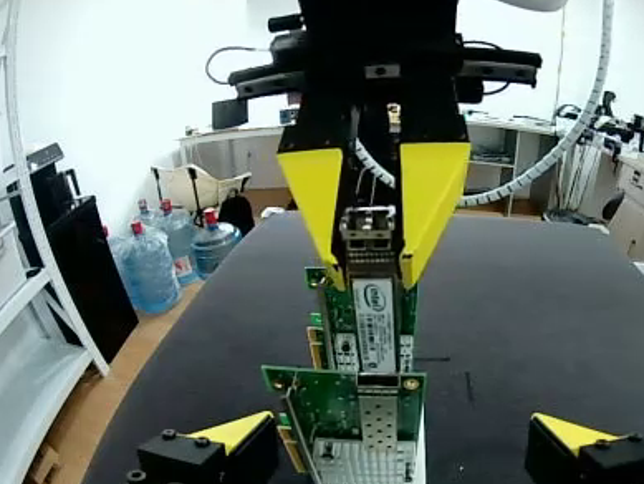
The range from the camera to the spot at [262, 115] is 2.9 meters.
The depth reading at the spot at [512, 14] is 2.1 meters.
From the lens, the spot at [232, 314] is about 0.4 meters away.
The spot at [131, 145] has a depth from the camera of 2.1 meters.
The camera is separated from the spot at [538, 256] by 0.5 meters.
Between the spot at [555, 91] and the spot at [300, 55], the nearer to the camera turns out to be the spot at [300, 55].
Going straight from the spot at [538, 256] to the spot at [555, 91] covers 2.7 meters.
